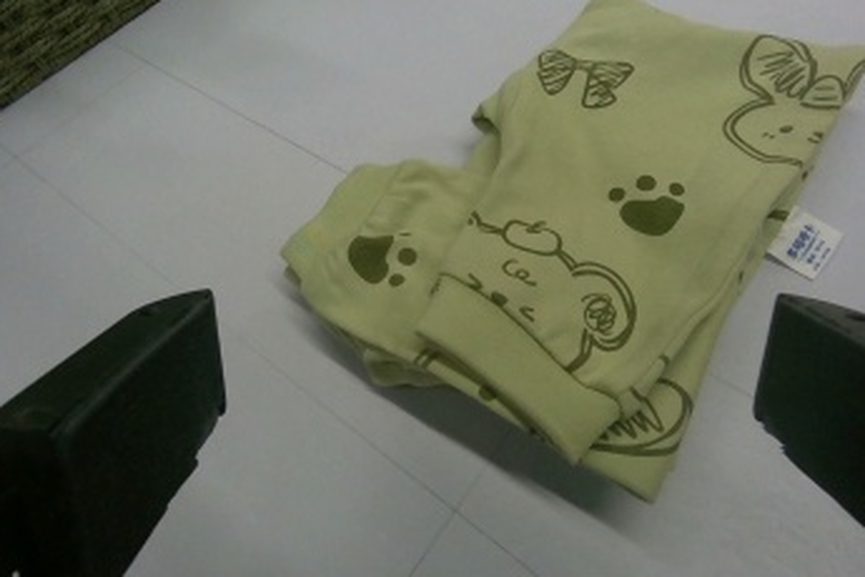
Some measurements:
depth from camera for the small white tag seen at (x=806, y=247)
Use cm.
about 21.7 cm

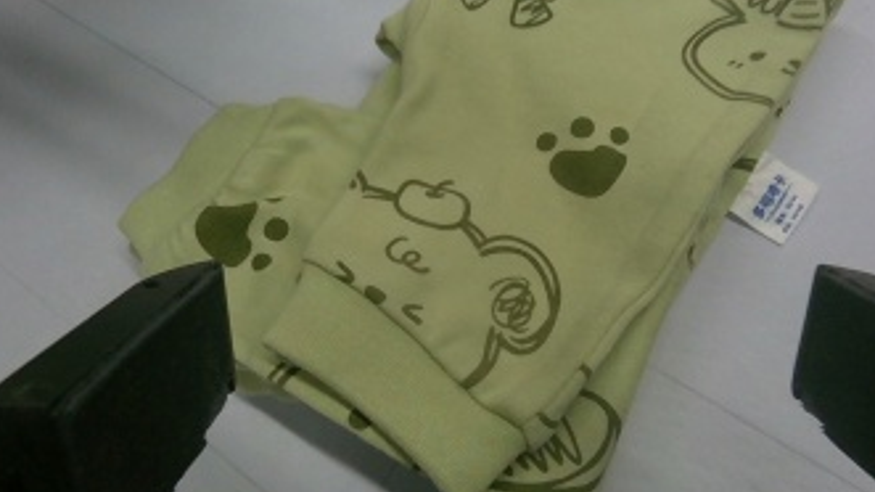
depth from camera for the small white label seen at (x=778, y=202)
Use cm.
about 18.9 cm

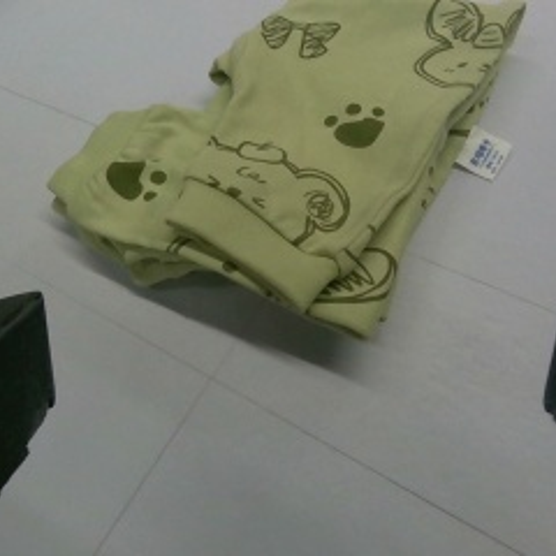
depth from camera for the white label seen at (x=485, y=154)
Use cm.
about 24.8 cm

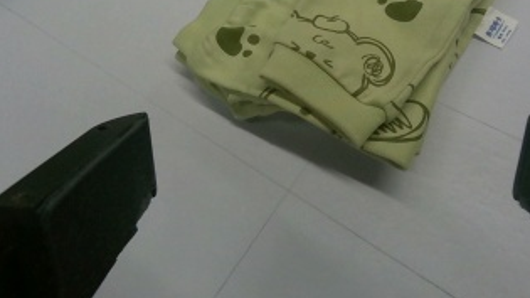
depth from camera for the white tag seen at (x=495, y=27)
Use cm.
about 24.0 cm

